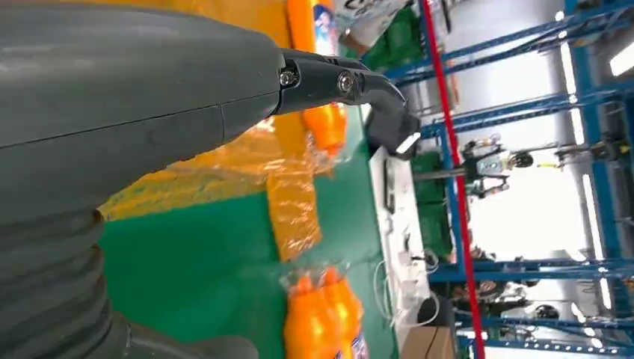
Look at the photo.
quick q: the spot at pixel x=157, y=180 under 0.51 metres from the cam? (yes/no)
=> yes
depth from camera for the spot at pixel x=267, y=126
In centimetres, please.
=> 45.2 centimetres
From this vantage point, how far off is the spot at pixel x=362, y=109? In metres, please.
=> 0.862 metres
